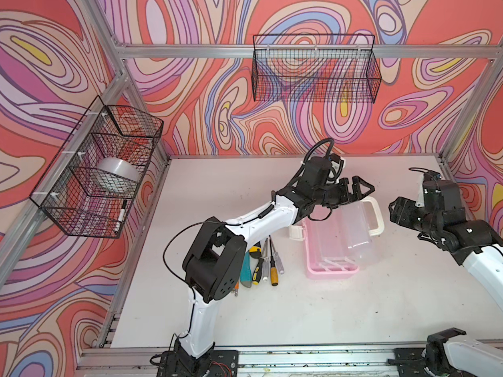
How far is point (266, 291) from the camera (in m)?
0.89
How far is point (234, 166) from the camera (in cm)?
123.8
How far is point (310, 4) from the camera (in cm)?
85.5
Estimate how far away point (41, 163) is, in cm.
66.3
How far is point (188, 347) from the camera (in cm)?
61.8
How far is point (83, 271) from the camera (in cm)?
78.8
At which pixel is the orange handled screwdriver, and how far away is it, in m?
(274, 273), 0.895 m
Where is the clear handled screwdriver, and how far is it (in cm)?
(277, 261), 94.1 cm
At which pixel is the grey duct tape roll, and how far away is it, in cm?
(117, 166), 75.5 cm
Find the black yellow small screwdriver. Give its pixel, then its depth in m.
(256, 273), 0.886 m
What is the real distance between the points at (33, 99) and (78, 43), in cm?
24.2
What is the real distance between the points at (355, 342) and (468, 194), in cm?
72.0
